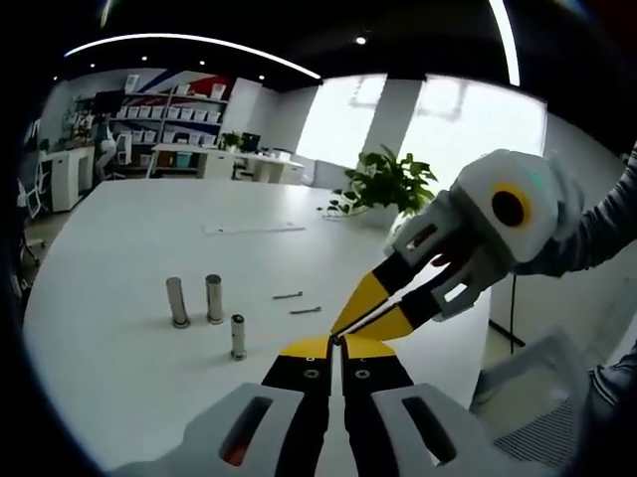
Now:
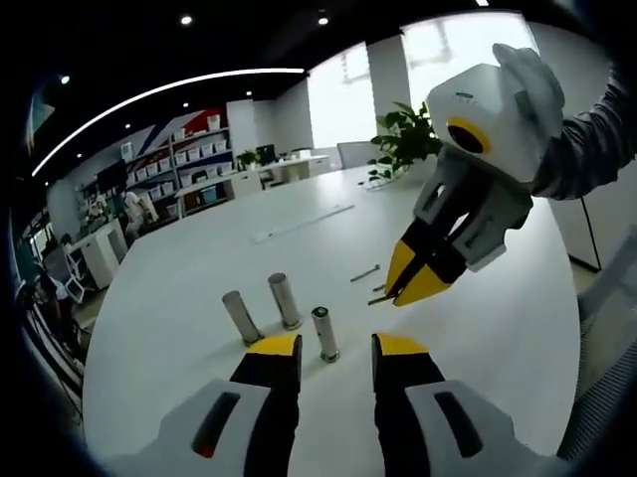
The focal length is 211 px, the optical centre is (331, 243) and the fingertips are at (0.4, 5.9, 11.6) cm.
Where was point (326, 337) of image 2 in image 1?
[238, 340]
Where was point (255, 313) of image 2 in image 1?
[187, 300]
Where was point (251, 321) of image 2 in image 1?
[183, 306]
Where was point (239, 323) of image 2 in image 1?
[174, 306]
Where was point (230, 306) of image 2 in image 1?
[170, 290]
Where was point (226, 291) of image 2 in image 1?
[170, 275]
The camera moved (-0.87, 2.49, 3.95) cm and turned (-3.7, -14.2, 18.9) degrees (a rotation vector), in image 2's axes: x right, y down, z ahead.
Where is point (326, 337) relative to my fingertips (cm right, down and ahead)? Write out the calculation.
Same point in image 1: (238, 340)
Lens distortion: too large to triangulate
Depth ≈ 16.1 cm
Right of the camera ≈ -0.4 cm
Down from the camera ≈ 7.8 cm
Offset = (right, down, depth) − fingertips = (-0.4, 7.8, 16.1) − (0.4, 5.9, 11.6) = (-0.8, 1.9, 4.5) cm
Is that point where the fingertips would close? no
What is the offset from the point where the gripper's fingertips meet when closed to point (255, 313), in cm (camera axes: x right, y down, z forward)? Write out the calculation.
Same point in image 1: (187, 300)
Lens distortion: too large to triangulate
Depth ≈ 24.4 cm
Right of the camera ≈ -9.7 cm
Down from the camera ≈ 8.9 cm
Offset = (right, down, depth) − fingertips = (-9.7, 8.9, 24.4) − (0.4, 5.9, 11.6) = (-10.1, 3.0, 12.8) cm
Is that point where the fingertips would close? no
